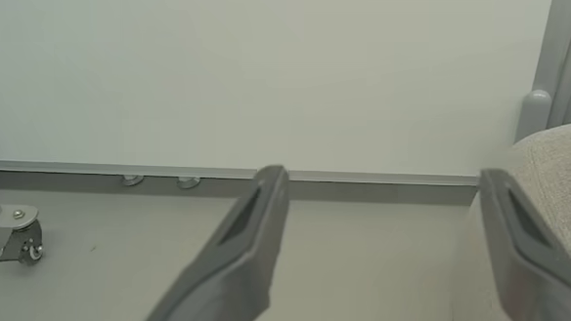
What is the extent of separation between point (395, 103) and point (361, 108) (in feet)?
0.172

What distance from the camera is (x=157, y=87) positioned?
77.0cm

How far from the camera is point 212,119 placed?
78.4cm

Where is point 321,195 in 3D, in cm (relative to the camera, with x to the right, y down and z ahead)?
(6.7, 6.5, 89.3)

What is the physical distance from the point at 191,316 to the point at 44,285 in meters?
0.805

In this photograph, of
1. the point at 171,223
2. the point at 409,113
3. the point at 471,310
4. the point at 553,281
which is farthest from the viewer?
the point at 171,223

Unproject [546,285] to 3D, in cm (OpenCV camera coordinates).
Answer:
(4.2, 2.0, 7.1)

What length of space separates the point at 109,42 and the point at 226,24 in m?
0.179

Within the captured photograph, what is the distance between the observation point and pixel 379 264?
73.5cm

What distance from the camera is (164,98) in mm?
778

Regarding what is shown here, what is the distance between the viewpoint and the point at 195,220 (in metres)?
0.870

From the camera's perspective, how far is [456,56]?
0.644 metres

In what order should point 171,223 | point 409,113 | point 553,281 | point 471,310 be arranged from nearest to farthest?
1. point 553,281
2. point 471,310
3. point 409,113
4. point 171,223

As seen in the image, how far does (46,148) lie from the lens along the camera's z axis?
0.881 m

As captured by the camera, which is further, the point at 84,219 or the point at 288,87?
the point at 84,219

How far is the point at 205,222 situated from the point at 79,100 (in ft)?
0.909

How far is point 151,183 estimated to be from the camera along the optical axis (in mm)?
971

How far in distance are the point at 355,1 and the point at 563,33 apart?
0.286 metres

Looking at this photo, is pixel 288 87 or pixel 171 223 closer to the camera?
pixel 288 87

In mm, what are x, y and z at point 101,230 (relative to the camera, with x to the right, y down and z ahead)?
(-312, 121, 874)

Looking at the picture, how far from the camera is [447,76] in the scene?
2.174 ft

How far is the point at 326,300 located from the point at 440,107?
334mm
